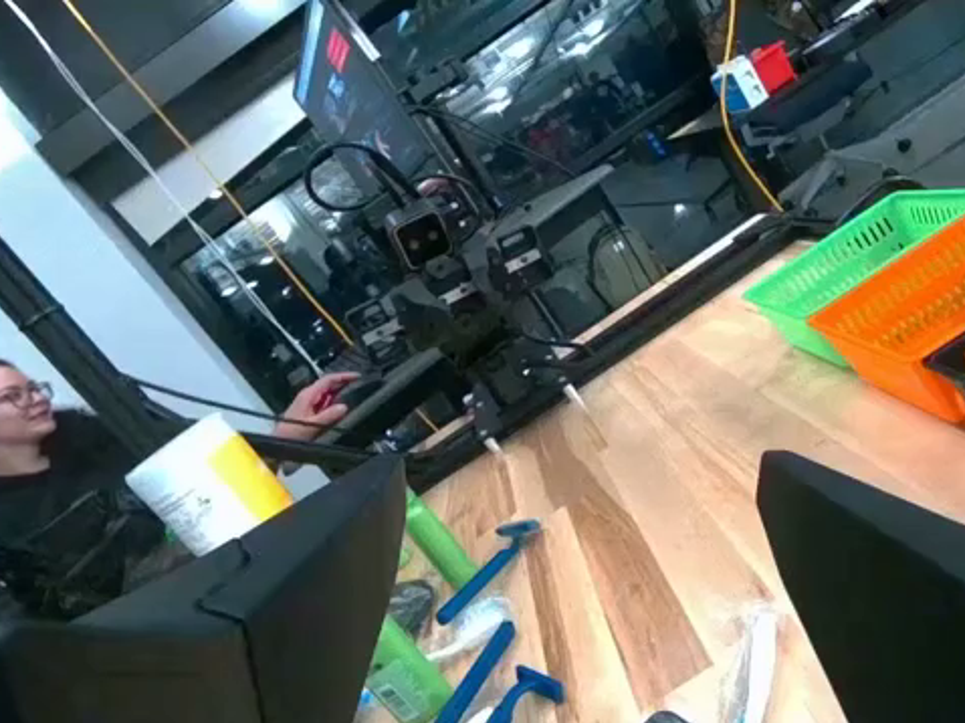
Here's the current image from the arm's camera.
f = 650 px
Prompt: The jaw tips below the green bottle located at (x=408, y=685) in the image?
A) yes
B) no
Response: B

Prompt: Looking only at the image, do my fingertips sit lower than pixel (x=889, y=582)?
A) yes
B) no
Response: B

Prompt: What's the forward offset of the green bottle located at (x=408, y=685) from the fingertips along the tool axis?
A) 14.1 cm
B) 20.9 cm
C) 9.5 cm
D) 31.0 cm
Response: B

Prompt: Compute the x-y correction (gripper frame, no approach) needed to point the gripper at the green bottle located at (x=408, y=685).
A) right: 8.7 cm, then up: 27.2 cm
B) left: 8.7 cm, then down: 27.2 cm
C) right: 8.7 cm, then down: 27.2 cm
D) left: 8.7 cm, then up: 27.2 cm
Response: B

